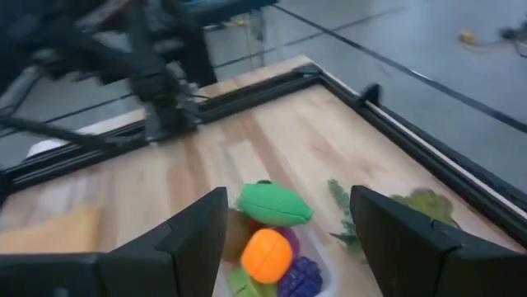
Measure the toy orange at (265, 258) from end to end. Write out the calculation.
True span ≈ 5.1 cm
Endpoints: (253, 277), (281, 235)
Span in the image = √((281 − 253)² + (277 − 235)²) = 50 px
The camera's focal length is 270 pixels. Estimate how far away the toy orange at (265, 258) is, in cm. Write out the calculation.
Depth = focal length × true span ÷ span in the image = 270 × 5.1 ÷ 50 = 27.5 cm
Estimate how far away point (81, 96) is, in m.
2.83
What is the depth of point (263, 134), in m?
0.56
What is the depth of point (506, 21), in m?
2.73
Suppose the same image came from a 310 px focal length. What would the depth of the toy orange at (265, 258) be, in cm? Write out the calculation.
Depth = focal length × true span ÷ span in the image = 310 × 5.1 ÷ 50 = 31.6 cm
